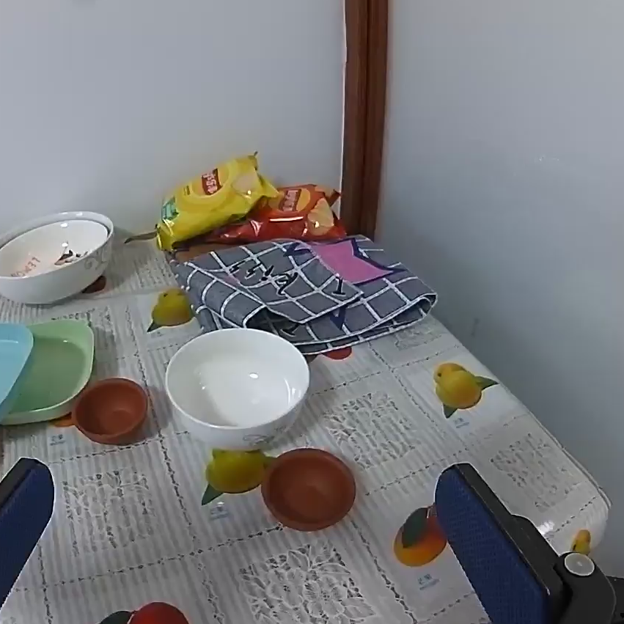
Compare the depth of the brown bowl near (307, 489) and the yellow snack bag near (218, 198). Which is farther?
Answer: Looks like the yellow snack bag.
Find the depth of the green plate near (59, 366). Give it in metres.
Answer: That's 0.462 metres.
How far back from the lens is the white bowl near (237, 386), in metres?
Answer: I'd say 0.431 metres.
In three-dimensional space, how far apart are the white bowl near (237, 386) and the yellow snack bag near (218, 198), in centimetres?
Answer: I'd say 29.7 centimetres.
